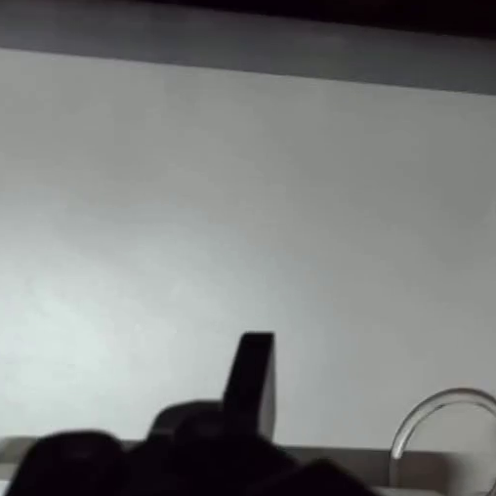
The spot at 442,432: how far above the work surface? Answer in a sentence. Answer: Relative to the work surface, the height of the spot at 442,432 is 0.000 m.
